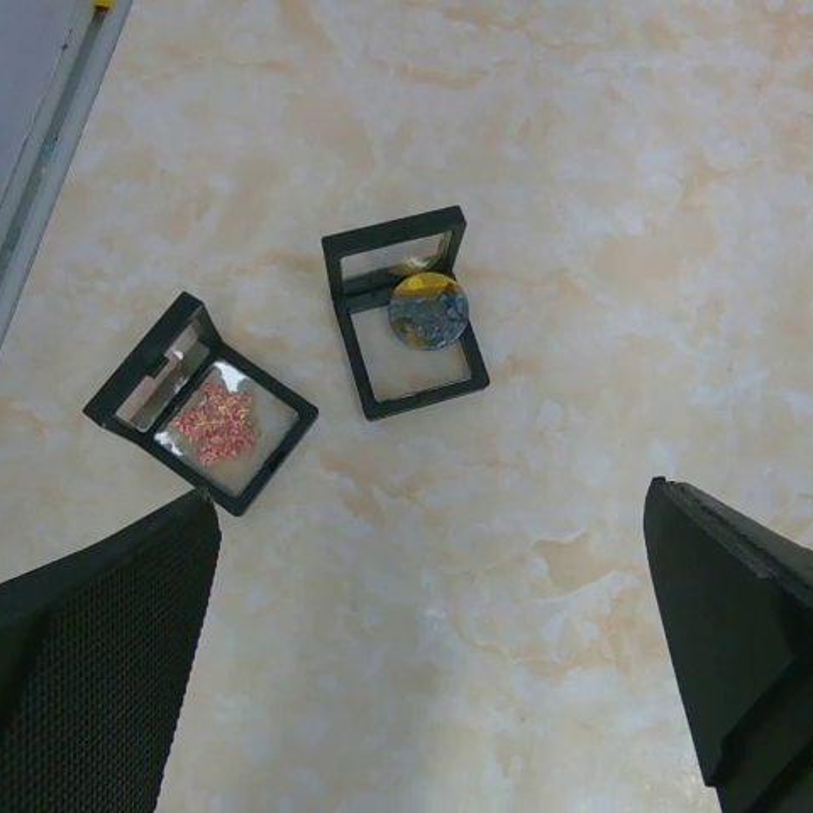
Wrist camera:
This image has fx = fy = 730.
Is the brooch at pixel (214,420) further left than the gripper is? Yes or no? Yes
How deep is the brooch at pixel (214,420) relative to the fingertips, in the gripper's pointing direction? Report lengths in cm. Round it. 16 centimetres ahead.
